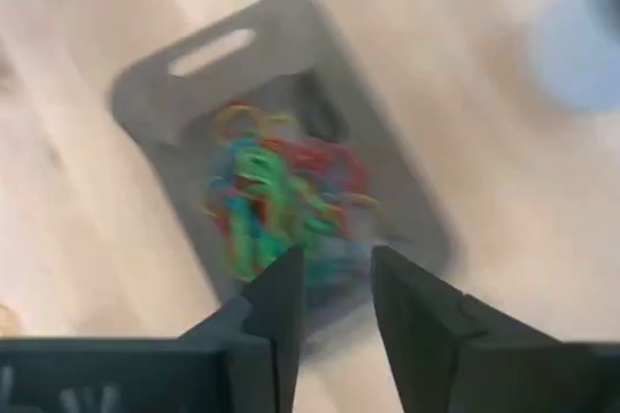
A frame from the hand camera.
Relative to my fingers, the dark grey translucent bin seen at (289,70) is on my left.
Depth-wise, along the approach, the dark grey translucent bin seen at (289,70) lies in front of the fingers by 21.7 cm.
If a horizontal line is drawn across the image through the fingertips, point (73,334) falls below it.
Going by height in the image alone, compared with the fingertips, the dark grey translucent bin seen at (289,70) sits higher.
